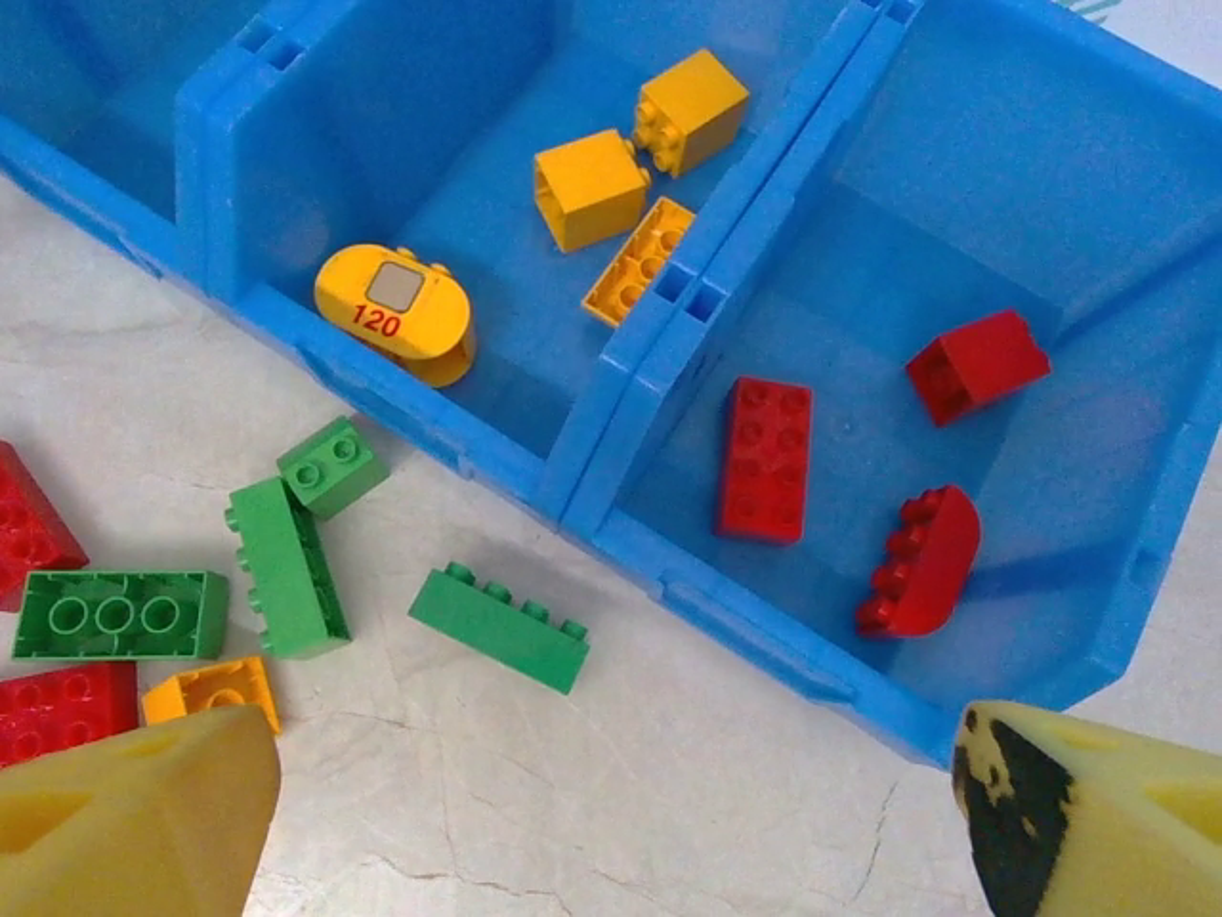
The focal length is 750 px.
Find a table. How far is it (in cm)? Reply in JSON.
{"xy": [726, 805], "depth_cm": 28.3}
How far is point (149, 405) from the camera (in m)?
0.312
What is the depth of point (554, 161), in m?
0.318
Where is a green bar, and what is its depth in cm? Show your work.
Position in the image: (499, 627)
Edge pixels: (424, 584), (581, 664)
Span in pixels = sqrt((581 - 424)**2 + (664 - 584)**2) = 176 px
True span ~ 6.3 cm
Depth = focal length * true span / span in pixels = 750 * 6.3 / 176 = 26.8 cm
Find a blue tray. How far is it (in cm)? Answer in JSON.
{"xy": [659, 352], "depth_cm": 21.1}
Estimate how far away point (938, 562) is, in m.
0.279
